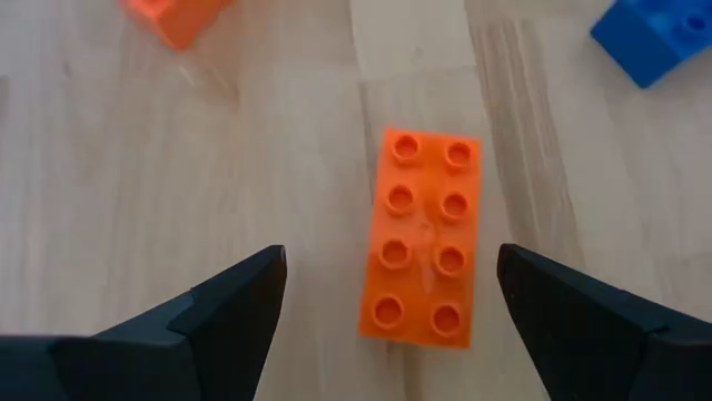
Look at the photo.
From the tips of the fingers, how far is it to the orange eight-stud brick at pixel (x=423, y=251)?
Approx. 0.5 in.
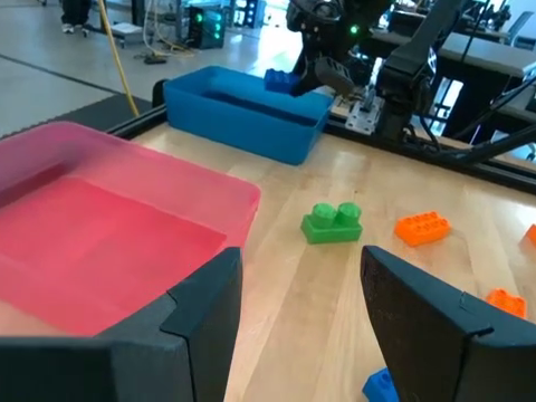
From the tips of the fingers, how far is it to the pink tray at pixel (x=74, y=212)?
Approx. 13.7 in.
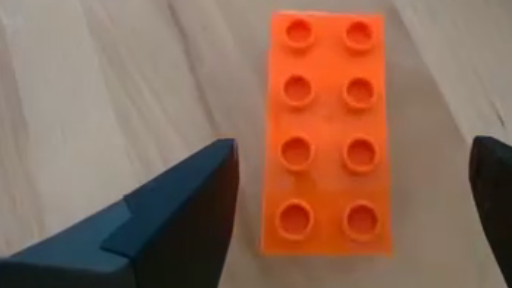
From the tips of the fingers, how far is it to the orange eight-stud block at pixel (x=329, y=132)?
Approx. 0.6 in.
